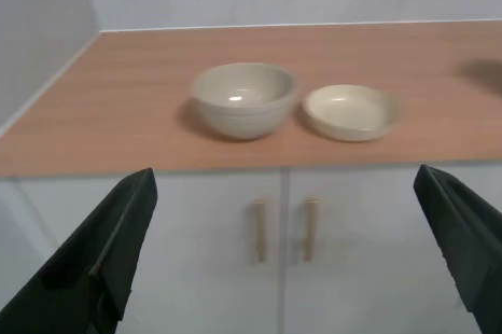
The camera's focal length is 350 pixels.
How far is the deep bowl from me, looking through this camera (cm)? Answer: 53.2 cm.
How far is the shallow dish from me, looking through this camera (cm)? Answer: 54.7 cm.
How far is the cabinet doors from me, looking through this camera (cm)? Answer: 59.7 cm.
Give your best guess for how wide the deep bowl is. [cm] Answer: 13.0 cm.
